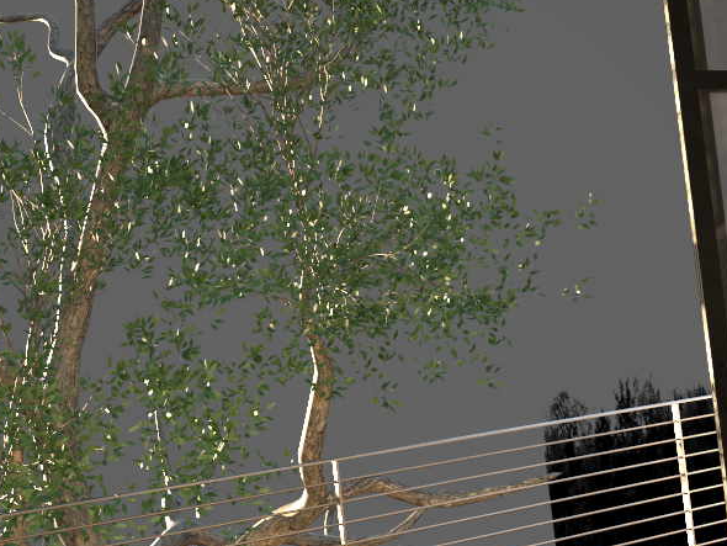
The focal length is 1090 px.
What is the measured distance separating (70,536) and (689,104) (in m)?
9.58

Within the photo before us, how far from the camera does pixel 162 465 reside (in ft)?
25.2

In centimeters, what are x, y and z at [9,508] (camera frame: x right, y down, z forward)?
(-215, 144, 697)

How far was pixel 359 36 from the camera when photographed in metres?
7.87

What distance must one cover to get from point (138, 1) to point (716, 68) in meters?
11.5

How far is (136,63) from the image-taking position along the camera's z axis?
37.1 ft

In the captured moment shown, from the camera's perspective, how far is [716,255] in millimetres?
3761

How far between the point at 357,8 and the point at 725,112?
169 inches

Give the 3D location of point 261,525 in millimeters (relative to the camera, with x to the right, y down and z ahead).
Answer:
(-968, 2437, 10675)

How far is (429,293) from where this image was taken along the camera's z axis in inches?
325

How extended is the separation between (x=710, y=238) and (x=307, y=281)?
3051 millimetres

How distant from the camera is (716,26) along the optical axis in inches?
152

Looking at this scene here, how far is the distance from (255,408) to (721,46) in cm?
435

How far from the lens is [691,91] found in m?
3.79

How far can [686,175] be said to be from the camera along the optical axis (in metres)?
3.77

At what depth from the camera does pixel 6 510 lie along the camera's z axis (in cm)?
690

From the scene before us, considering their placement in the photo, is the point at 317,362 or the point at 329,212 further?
the point at 317,362

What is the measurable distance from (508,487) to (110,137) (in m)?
6.33

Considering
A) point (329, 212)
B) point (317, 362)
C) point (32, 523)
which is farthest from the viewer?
point (317, 362)

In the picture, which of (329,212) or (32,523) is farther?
(329,212)

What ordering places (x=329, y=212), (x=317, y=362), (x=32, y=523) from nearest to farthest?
(x=32, y=523)
(x=329, y=212)
(x=317, y=362)

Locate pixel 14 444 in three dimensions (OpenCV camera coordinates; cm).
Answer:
(-206, 102, 678)
